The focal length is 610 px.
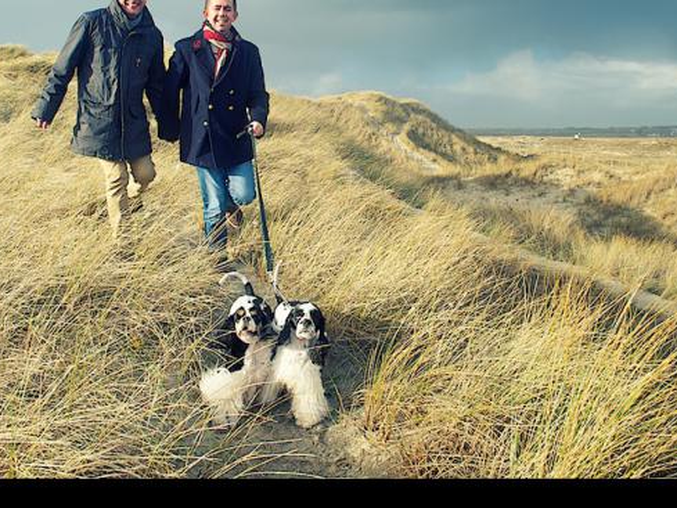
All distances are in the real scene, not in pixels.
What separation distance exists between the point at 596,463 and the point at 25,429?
2175mm

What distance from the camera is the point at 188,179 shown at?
6069 mm

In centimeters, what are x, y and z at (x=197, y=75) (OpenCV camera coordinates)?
(-82, -104, 364)

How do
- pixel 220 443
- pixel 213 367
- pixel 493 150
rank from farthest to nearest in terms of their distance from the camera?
1. pixel 493 150
2. pixel 213 367
3. pixel 220 443

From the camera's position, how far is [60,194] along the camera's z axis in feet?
15.5

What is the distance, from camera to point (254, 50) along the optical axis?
3749mm

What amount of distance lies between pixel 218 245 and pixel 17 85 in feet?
30.5

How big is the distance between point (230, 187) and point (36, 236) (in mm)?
1150

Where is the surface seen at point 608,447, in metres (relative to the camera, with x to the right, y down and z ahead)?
(1.08, 0.78, 2.38)

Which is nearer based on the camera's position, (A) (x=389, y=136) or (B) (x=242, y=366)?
(B) (x=242, y=366)

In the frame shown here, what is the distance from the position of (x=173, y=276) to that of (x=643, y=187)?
8525mm

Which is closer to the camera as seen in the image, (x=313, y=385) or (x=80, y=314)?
(x=313, y=385)

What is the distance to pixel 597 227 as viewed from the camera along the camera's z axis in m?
8.49

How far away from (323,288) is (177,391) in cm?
129

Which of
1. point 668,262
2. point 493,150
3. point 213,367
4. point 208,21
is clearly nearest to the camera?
point 213,367

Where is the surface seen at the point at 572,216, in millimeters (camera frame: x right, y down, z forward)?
(3485, -557, 8876)

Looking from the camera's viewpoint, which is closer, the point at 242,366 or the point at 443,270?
the point at 242,366

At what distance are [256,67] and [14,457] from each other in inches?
97.3

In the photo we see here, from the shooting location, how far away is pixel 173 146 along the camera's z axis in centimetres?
878

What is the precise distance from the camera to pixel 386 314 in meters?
3.65

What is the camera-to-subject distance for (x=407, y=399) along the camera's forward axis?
2.77 metres

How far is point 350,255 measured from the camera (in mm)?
4337

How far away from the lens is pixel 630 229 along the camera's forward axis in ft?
27.3
